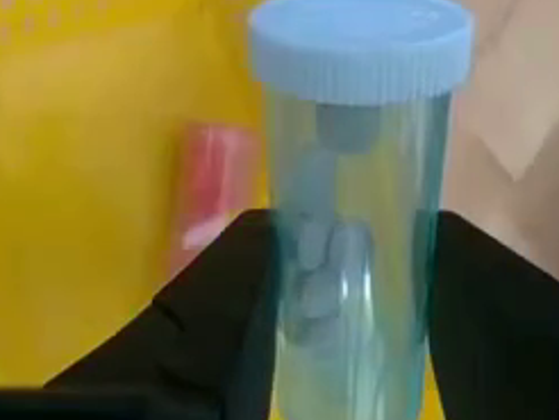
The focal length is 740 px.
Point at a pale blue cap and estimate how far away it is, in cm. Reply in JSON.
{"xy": [355, 44], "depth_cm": 7.6}
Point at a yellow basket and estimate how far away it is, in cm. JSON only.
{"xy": [42, 55], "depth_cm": 22.6}
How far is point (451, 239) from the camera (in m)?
0.094
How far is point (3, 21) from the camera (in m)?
0.189
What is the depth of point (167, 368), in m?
0.062
